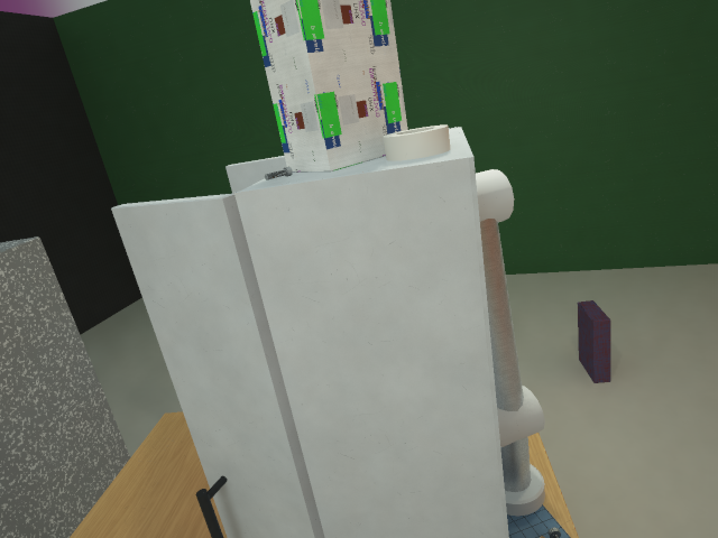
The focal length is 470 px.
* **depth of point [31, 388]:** 143.4 centimeters
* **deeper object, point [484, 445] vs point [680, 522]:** point [680, 522]
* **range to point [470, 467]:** 41.8 centimeters
